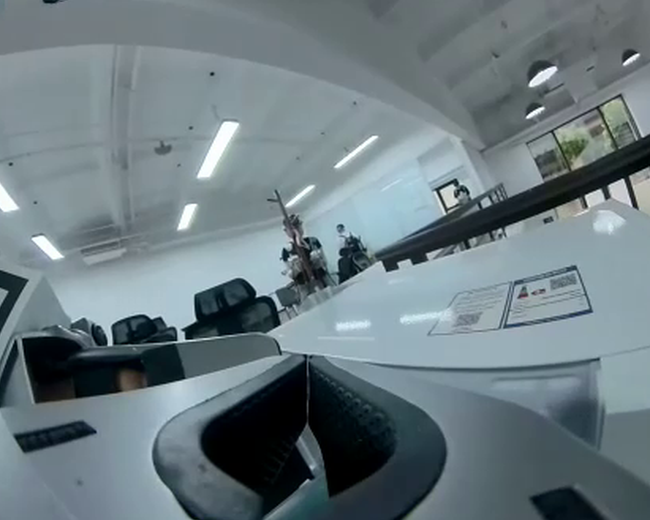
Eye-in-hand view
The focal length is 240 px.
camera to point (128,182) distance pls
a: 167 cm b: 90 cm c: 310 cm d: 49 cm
c
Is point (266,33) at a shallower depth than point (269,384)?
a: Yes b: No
b
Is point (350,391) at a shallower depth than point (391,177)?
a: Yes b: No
a
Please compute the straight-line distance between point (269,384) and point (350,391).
3 cm.
